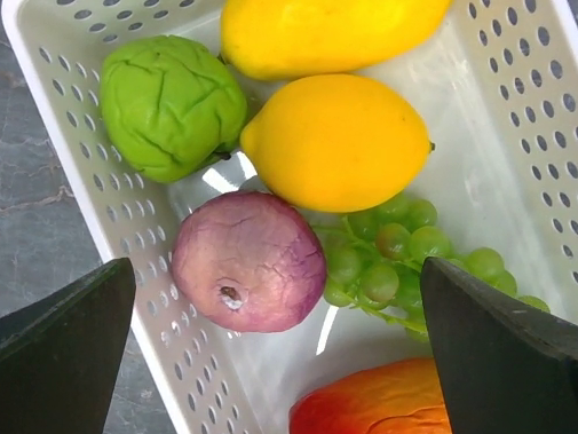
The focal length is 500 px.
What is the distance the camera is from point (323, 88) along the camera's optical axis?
0.729 feet

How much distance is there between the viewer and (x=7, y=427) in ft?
0.265

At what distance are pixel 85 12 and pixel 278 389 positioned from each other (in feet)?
0.718

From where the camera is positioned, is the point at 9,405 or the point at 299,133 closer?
the point at 9,405

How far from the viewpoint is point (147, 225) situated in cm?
24.4

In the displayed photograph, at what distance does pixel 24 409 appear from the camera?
0.282ft

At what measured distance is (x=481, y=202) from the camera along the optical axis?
0.275m

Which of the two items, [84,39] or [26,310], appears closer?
[26,310]

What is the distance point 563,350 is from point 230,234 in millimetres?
156

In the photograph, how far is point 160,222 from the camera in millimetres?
263

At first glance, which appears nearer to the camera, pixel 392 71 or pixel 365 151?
pixel 365 151

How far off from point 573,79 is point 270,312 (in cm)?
15.9

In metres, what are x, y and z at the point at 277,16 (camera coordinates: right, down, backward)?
(-0.005, -0.090, -0.221)

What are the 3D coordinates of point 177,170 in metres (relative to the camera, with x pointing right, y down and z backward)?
(-0.052, -0.022, -0.230)

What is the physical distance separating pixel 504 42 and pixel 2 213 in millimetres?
284

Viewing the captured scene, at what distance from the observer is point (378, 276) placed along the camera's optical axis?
0.786 feet

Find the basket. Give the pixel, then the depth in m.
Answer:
(575, 164), 0.217 m

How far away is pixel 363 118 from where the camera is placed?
0.721ft
